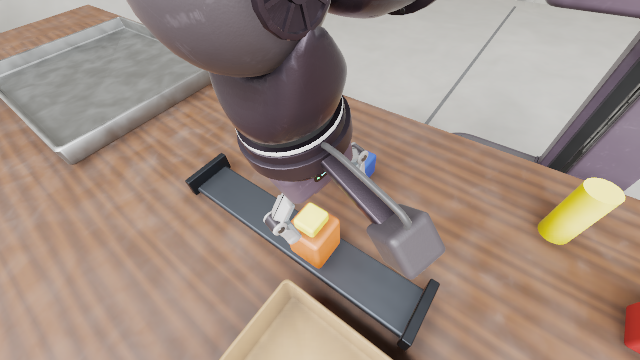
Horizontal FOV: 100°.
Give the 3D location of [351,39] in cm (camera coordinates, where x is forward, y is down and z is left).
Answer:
(266.1, -137.8, -30.9)

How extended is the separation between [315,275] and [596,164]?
2.657 ft

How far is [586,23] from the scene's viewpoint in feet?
8.372

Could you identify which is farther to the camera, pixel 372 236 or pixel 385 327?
pixel 385 327

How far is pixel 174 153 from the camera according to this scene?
0.504 metres

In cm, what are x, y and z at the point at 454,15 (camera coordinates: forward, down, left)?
(286.3, -173.6, -141.9)

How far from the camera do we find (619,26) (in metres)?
2.472

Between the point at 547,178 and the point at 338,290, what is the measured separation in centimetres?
36.2

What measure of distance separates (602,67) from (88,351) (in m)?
3.177

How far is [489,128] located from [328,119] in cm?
194.4

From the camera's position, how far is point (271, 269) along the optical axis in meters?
0.350

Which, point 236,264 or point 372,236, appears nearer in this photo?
point 372,236

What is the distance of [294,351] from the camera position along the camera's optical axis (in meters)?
0.287

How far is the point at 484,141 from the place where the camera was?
4.193ft

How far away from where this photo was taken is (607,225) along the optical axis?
35.8cm

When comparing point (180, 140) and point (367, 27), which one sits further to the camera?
point (367, 27)

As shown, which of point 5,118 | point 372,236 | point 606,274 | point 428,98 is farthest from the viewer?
point 428,98

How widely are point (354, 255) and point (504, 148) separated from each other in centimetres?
122.8

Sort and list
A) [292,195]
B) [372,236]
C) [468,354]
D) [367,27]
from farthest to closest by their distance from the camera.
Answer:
[367,27]
[468,354]
[292,195]
[372,236]

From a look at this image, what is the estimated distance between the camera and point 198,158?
19.32 inches

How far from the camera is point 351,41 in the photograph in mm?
2634

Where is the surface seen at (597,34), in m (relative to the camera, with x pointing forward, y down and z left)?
(2.405, -1.289, -2.459)

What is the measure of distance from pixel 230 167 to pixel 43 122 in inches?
18.29
